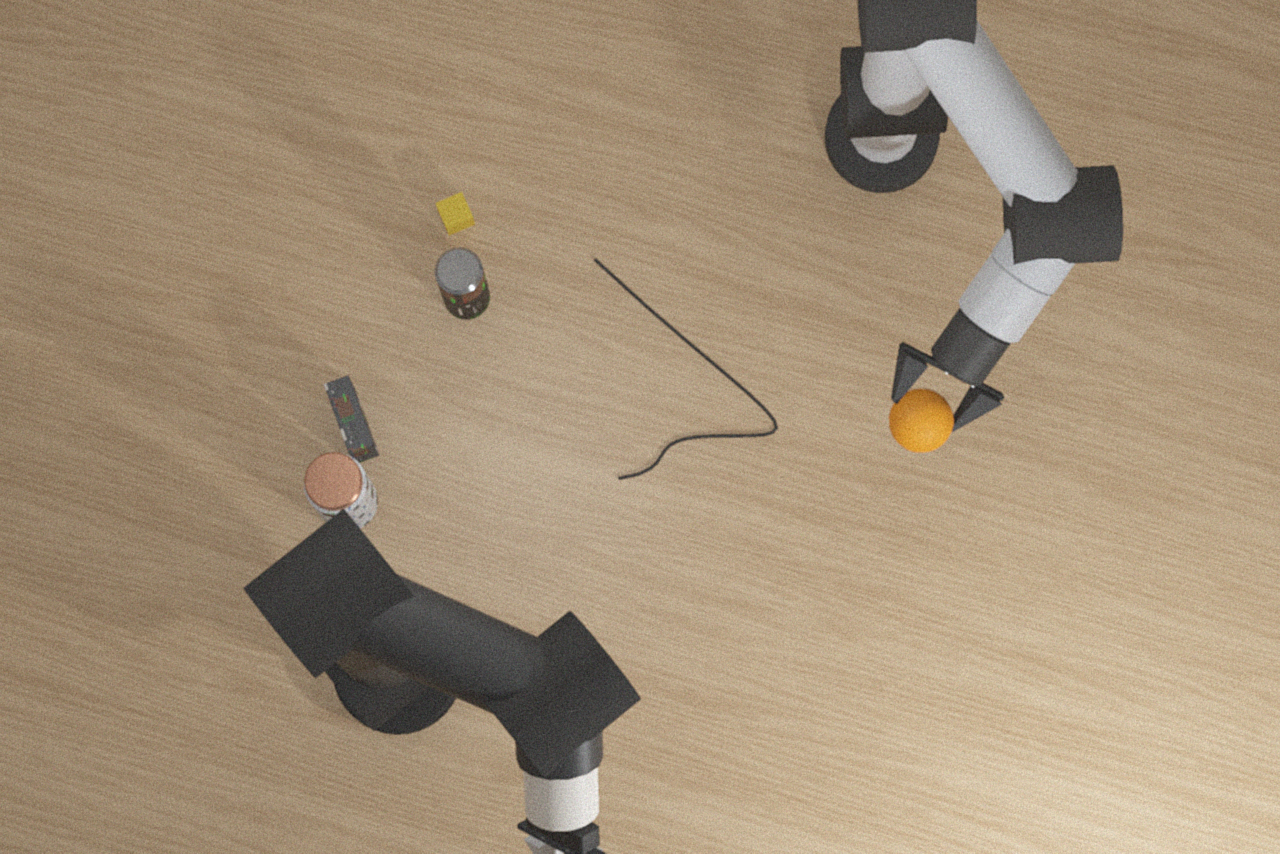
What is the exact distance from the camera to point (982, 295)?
2922 millimetres

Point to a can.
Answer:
[462,283]

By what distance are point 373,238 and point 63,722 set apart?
64.2 centimetres

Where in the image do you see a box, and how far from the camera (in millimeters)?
(351,419), 3165 millimeters

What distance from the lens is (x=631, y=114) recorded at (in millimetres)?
3297

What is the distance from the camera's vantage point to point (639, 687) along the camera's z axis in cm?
317.6

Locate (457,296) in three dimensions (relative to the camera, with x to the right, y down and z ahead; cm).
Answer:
(-19.9, -14.2, 313.6)

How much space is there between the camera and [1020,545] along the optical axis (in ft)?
10.501

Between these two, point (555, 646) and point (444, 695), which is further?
point (444, 695)

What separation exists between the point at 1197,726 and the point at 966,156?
692mm

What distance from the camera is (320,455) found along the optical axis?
3079 mm

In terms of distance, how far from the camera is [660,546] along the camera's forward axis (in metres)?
3.205

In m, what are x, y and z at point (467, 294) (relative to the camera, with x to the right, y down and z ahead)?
(-0.188, -0.144, 3.133)

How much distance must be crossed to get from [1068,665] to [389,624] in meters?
0.894

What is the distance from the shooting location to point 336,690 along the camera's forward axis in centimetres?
314.7

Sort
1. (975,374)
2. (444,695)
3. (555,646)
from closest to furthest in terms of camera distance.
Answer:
1. (555,646)
2. (975,374)
3. (444,695)

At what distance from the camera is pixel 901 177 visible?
3.243 metres

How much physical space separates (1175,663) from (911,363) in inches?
19.86
